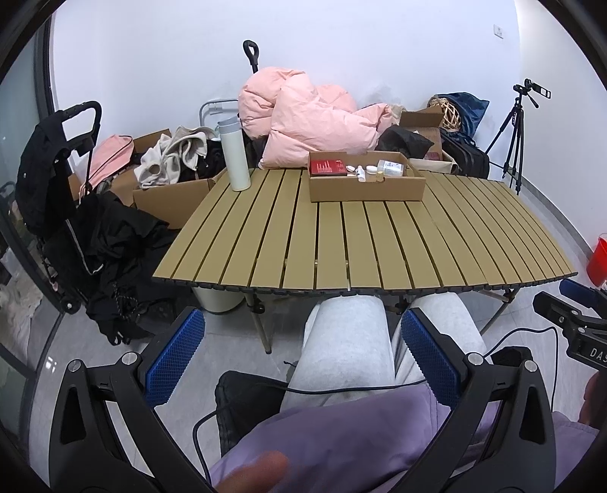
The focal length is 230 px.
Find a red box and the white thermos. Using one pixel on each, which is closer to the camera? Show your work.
Red box: pixel (327, 167), depth ~ 66.7 cm
White thermos: pixel (234, 156), depth ~ 60.1 cm
Comparison: 60.1 < 66.7
Closer: white thermos
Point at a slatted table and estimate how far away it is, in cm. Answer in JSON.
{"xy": [364, 243], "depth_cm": 45.9}
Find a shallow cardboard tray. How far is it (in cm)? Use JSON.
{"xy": [366, 190], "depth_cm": 55.2}
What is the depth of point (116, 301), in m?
0.576
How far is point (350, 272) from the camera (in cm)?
40.3
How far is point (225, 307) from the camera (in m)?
0.865
